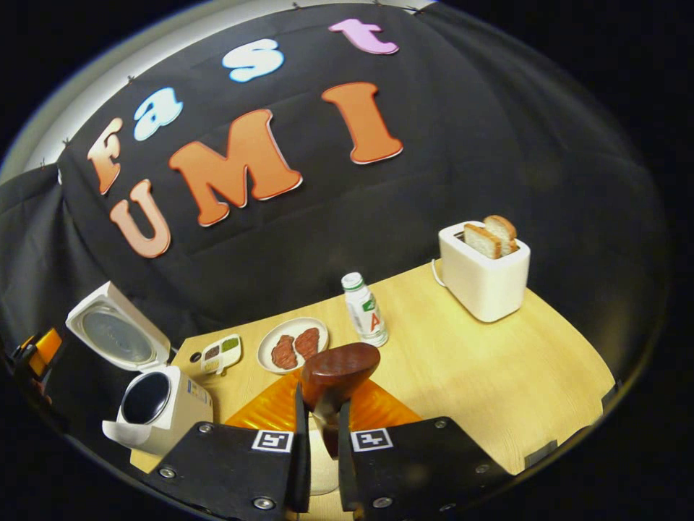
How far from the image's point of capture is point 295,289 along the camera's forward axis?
0.793 m

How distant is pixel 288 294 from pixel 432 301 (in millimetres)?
491

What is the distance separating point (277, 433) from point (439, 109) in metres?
0.867

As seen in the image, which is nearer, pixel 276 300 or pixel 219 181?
pixel 219 181

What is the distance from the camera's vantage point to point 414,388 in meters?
0.344

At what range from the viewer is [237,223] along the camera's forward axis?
0.665 metres

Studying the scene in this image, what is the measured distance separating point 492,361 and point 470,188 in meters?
0.615

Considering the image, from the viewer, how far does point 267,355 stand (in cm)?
53.5

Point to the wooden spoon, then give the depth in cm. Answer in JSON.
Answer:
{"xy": [337, 370], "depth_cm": 8.5}

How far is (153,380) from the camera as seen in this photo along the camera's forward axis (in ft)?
1.033

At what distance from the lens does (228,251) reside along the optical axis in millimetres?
704

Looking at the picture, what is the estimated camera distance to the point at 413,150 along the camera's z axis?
2.035 feet

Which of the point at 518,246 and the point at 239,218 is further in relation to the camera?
the point at 239,218

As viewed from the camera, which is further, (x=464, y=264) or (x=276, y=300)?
(x=276, y=300)

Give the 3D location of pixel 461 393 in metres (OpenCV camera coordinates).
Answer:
(0.201, 0.246, 0.294)

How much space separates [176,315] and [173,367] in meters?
0.620

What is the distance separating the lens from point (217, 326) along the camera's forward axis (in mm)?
870

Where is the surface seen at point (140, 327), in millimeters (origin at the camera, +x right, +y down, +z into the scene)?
(-385, 144, 292)
